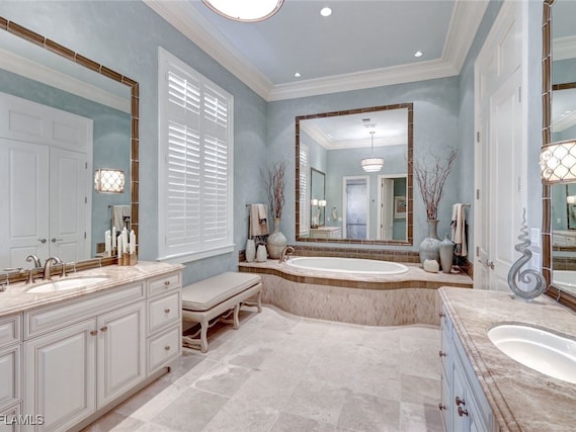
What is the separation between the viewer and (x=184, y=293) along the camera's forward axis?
284cm

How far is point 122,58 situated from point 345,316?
3256 millimetres

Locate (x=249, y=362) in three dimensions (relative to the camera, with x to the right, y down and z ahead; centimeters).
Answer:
(-32, 124, 252)

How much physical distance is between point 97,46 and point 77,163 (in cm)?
91

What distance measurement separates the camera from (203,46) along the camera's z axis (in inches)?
129

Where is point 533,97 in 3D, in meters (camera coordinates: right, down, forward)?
(1.41, -0.68, 1.66)

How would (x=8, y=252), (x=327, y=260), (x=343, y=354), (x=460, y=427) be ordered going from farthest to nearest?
(x=327, y=260), (x=343, y=354), (x=8, y=252), (x=460, y=427)

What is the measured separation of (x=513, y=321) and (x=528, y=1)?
6.03ft

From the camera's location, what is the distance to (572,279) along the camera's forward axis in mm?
1358

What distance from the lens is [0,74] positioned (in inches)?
69.5

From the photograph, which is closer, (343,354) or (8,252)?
(8,252)

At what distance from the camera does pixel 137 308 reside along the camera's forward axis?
2.04 metres

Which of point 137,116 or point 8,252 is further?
point 137,116

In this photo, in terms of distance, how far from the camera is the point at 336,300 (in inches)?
134

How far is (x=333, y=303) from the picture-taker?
341 centimetres

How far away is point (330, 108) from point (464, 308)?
3581 millimetres

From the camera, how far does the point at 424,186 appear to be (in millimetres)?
3846

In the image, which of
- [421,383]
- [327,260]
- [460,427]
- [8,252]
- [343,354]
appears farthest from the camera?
[327,260]

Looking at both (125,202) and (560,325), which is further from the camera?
(125,202)

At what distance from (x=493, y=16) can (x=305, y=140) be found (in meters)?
2.72

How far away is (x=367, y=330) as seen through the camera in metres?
3.15

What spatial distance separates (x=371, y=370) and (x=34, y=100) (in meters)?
3.03

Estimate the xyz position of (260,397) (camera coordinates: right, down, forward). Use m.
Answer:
(-0.19, 1.25, 2.06)
